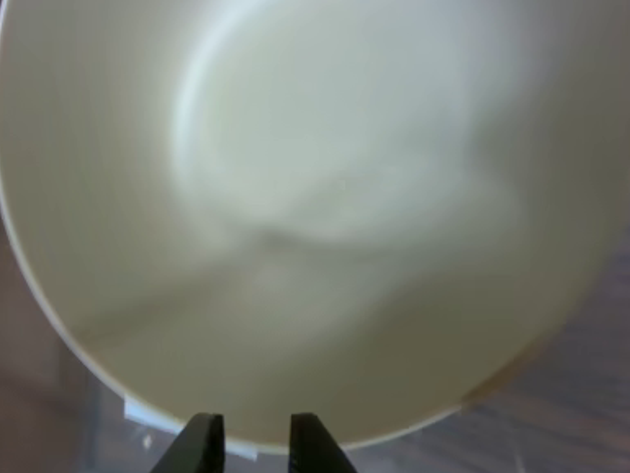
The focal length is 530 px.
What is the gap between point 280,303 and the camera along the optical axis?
185 millimetres

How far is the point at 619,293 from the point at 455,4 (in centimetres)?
10.6

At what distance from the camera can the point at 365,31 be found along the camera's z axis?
0.612 ft

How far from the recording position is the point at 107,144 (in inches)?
7.20

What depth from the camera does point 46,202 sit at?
164 mm

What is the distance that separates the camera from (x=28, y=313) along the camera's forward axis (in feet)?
0.878

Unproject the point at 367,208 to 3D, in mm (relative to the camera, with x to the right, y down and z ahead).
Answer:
(18, -10, 191)

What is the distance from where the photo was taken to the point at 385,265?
0.185m

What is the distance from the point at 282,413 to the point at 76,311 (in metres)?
0.070

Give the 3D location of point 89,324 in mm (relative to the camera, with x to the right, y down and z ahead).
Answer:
(-70, 27, 157)

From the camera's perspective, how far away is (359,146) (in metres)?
0.191

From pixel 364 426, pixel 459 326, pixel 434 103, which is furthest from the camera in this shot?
pixel 434 103

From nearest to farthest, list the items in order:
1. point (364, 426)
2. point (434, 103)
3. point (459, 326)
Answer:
point (364, 426) < point (459, 326) < point (434, 103)

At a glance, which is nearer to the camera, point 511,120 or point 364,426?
point 364,426

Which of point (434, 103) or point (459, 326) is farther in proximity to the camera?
point (434, 103)

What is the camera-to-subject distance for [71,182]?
17.2cm

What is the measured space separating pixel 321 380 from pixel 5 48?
141 millimetres

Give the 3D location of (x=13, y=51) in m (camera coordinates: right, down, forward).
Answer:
(-0.094, -0.058, 0.156)

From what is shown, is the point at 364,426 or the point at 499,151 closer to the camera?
the point at 364,426

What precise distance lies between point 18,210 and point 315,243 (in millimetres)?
100

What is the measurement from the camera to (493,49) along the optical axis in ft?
0.562

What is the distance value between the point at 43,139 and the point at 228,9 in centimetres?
8.3

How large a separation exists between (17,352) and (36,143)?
16.1 cm
